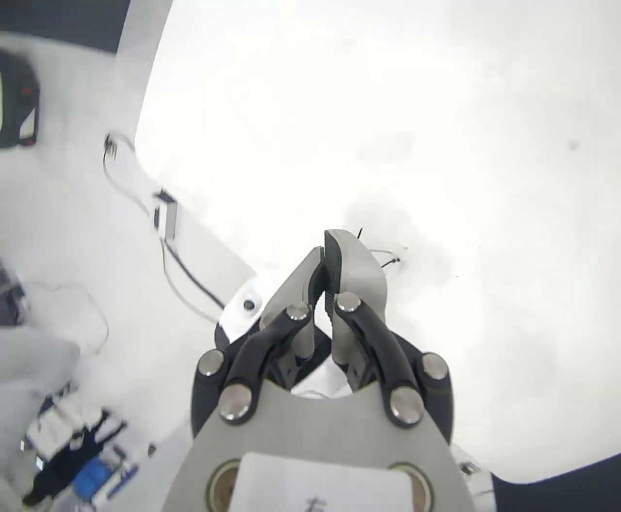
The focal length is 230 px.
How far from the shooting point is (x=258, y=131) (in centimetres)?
32.6

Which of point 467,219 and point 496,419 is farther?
point 496,419

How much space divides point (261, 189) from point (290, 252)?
0.11 metres

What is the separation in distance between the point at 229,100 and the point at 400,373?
0.39m

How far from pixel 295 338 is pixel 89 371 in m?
3.76

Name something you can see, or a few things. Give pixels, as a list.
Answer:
- zip tie (391, 262)

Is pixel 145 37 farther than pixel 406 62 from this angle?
Yes

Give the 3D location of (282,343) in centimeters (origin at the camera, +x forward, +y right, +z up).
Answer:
(7.5, -1.2, -3.2)

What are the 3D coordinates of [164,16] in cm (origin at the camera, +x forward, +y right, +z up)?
(103.9, -78.7, 113.3)

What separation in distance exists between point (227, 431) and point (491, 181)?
319mm

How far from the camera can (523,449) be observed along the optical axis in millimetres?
361

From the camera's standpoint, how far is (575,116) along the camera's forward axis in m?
0.21

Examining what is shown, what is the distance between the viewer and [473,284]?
11.87 inches

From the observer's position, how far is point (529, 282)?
0.28 metres

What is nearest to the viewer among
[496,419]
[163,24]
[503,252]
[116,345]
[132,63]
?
[503,252]

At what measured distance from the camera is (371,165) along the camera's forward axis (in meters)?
0.29

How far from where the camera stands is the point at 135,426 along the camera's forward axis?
2.31 metres

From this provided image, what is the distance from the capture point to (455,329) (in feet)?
1.08
